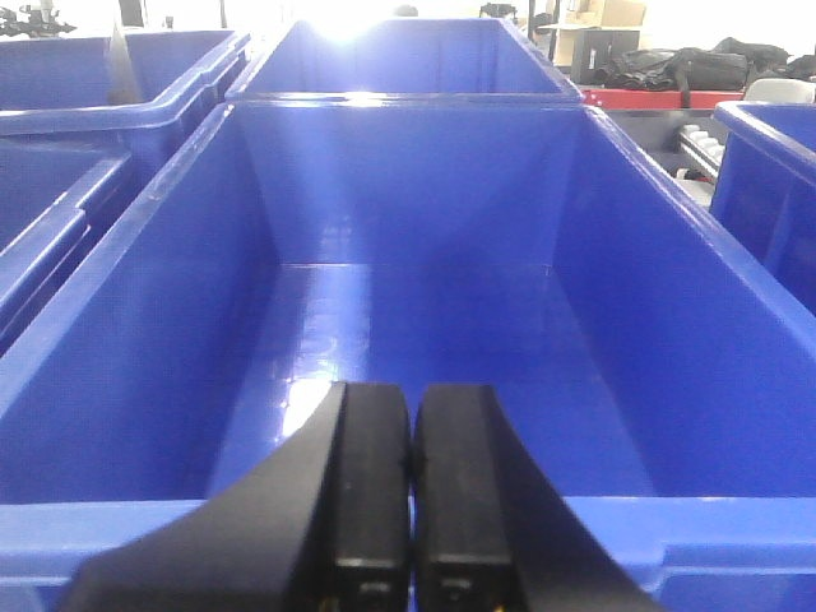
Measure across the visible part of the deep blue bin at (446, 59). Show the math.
Actual size ≈ 32.9 cm
Opposite edges: (257, 58), (549, 61)
Apparent size = √((549 - 257)² + (61 - 58)²) = 292 px
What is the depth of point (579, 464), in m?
0.414
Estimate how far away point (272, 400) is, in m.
0.462
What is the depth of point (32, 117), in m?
0.468
